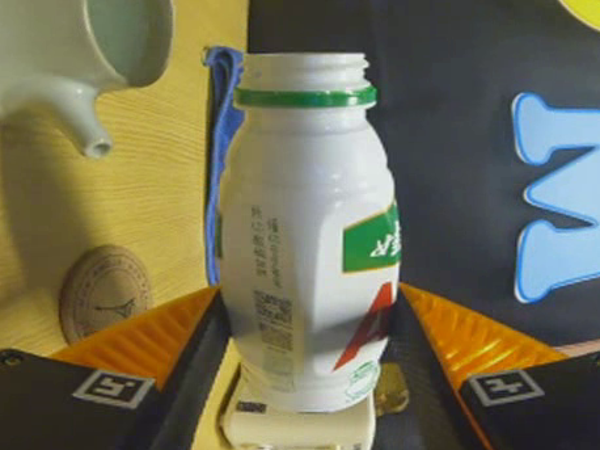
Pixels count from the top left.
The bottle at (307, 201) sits 11 centimetres from the camera.
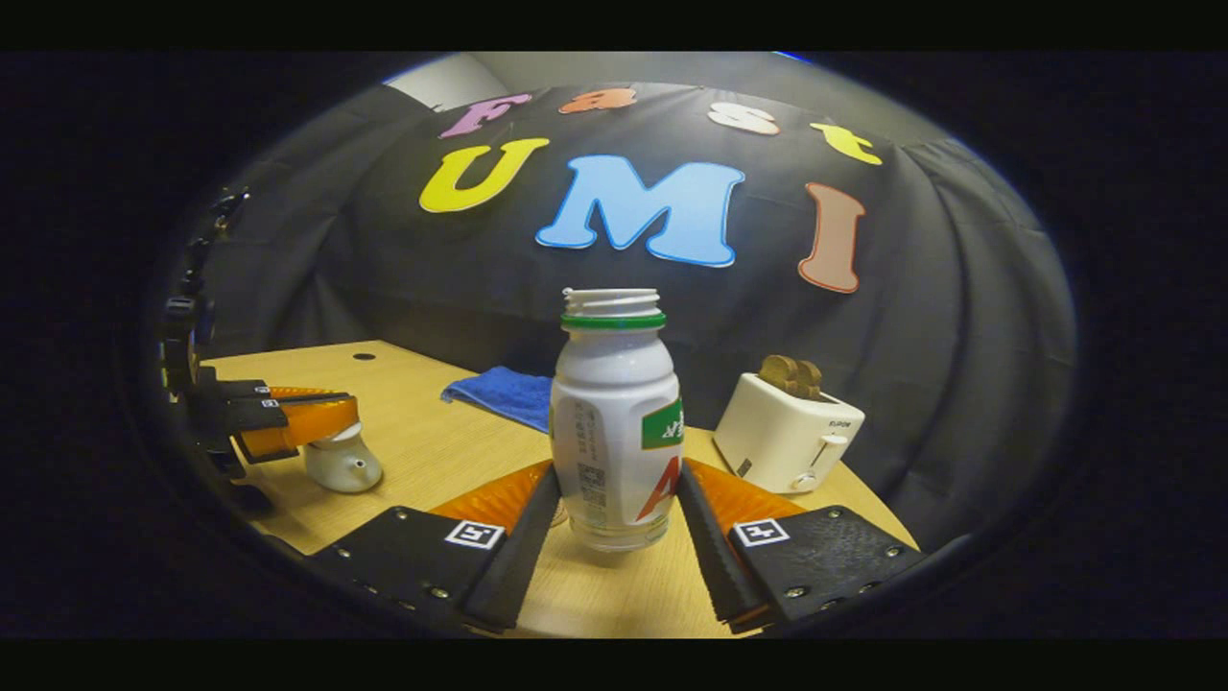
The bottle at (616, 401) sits 10 centimetres from the camera.
